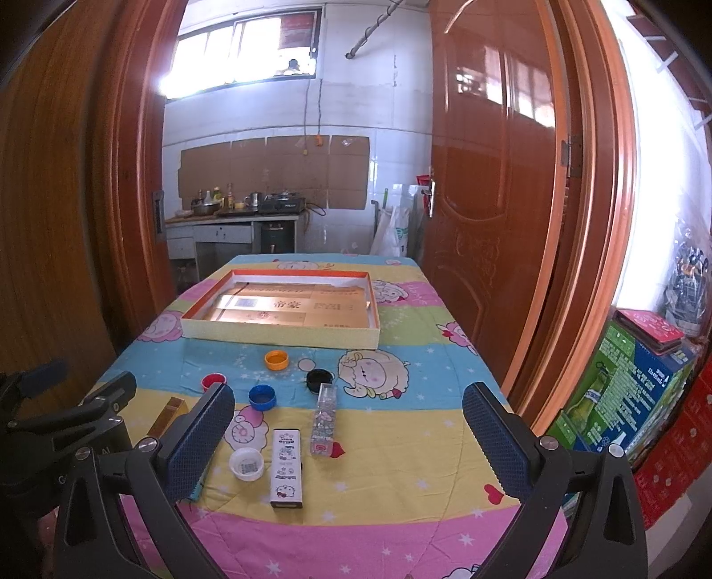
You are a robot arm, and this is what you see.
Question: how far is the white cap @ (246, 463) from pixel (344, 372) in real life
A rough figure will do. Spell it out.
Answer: seventeen centimetres

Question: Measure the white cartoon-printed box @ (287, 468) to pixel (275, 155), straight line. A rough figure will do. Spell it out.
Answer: two hundred forty-three centimetres

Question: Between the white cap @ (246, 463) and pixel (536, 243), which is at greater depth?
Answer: pixel (536, 243)

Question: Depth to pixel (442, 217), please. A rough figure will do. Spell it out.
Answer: one hundred nine centimetres

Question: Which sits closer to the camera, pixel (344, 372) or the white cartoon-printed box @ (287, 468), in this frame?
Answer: the white cartoon-printed box @ (287, 468)

